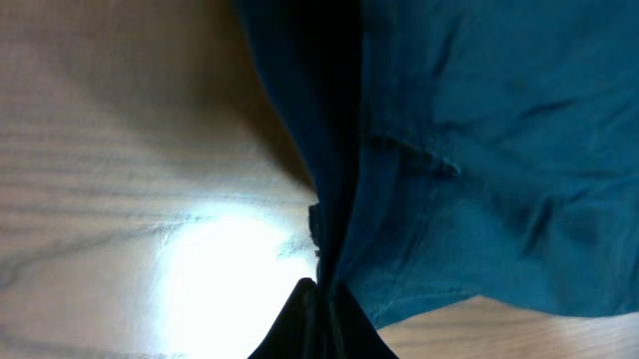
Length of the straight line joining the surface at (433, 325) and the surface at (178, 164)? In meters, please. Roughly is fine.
0.18 m
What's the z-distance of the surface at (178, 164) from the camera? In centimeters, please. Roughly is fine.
15 cm
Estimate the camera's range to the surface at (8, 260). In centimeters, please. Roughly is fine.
14 cm
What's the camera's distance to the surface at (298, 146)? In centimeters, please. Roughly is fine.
16 cm
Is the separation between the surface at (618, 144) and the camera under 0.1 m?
no
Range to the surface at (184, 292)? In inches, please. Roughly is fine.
6 in
